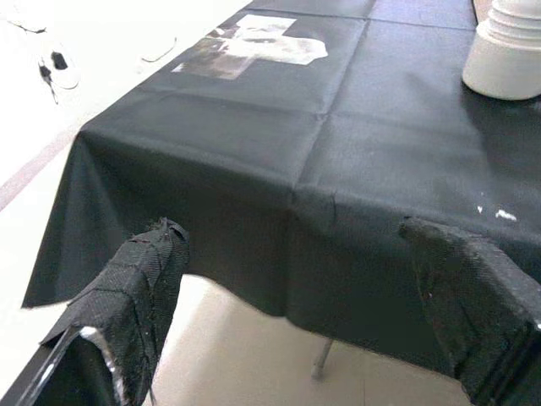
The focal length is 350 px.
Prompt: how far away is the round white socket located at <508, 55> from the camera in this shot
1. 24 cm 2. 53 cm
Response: 1

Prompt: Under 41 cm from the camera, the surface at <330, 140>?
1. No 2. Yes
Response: 2

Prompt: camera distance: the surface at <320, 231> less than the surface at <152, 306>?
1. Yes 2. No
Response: 2

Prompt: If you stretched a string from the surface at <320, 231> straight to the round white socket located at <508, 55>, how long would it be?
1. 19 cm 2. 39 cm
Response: 1

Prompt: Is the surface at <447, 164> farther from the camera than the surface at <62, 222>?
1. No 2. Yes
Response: 1

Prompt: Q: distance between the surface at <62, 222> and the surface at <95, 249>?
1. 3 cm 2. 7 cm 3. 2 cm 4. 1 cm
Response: 1

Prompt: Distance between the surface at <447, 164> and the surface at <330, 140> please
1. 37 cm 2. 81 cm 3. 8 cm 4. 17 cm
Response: 3

